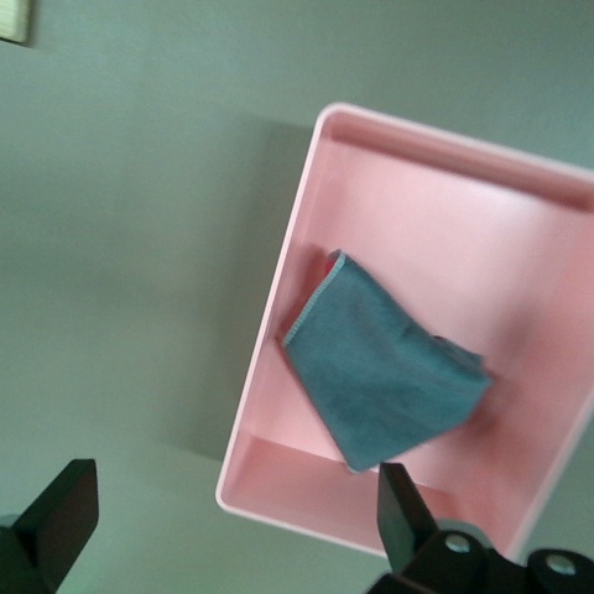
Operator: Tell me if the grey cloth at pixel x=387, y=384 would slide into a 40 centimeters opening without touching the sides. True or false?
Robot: True
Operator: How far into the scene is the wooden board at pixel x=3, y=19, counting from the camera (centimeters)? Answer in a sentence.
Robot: Seen from the camera, the wooden board at pixel x=3, y=19 lies at a depth of 39.1 centimeters.
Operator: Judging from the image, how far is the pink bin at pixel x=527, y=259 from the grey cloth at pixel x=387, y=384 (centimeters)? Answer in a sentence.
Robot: The distance of the pink bin at pixel x=527, y=259 from the grey cloth at pixel x=387, y=384 is about 16.1 centimeters.
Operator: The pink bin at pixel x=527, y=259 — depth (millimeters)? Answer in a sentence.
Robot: Relative to the camera, the pink bin at pixel x=527, y=259 sits at a depth of 407 millimeters.
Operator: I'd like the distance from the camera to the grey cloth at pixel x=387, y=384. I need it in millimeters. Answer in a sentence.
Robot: The z-distance from the camera to the grey cloth at pixel x=387, y=384 is 431 millimeters.
